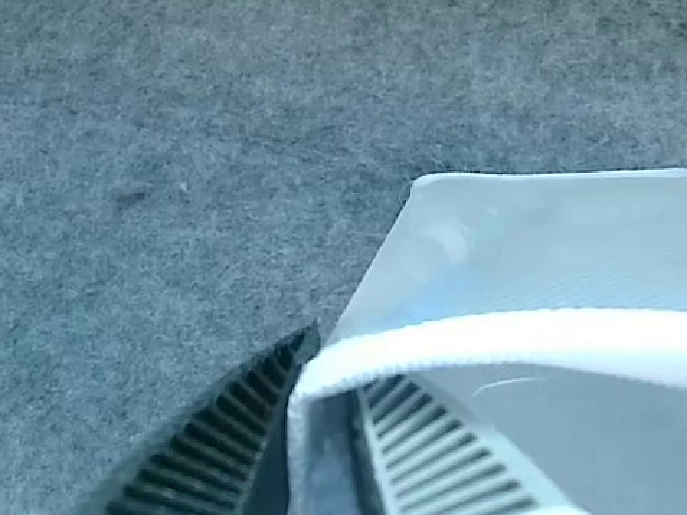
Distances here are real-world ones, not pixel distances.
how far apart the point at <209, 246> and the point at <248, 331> 4.0 centimeters.
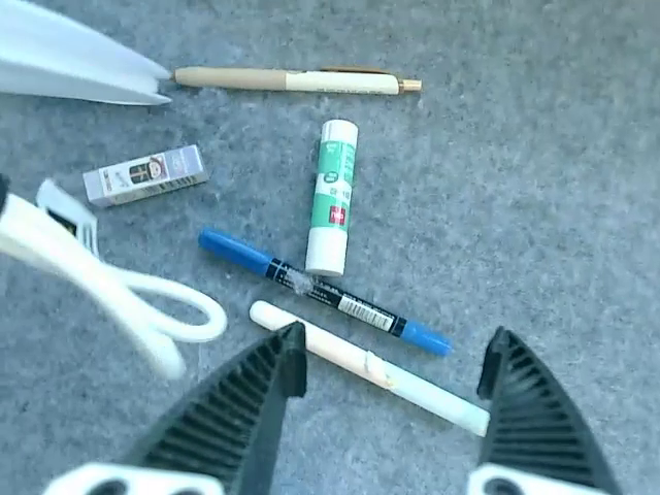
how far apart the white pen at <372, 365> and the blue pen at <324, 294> 4.2 centimeters.
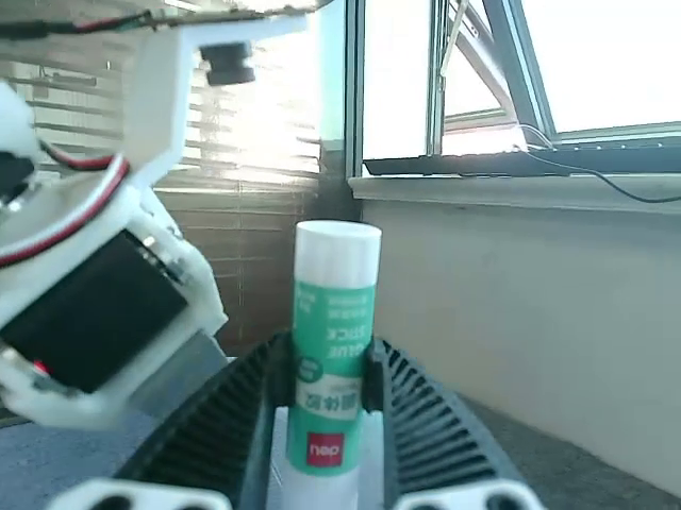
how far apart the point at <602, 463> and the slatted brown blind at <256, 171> 52.5 centimeters.
